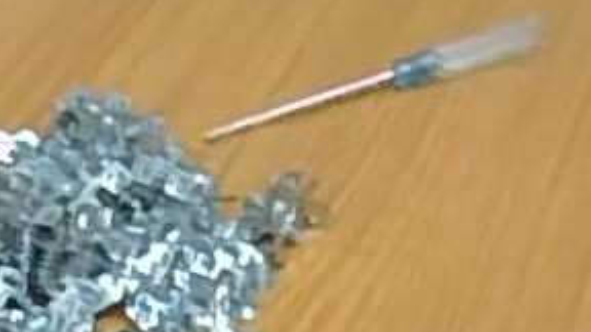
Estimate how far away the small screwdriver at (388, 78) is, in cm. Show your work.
Opposite edges: (203, 135), (542, 32)
Actual size parallel to the image plane ≈ 11.9 cm
Apparent size = sqrt((542 - 203)^2 + (135 - 32)^2) = 354 px
Focal length ≈ 1300 px
Distance from the camera = focal length * actual size / apparent size = 1300 * 11.9 / 354 = 43.7 cm
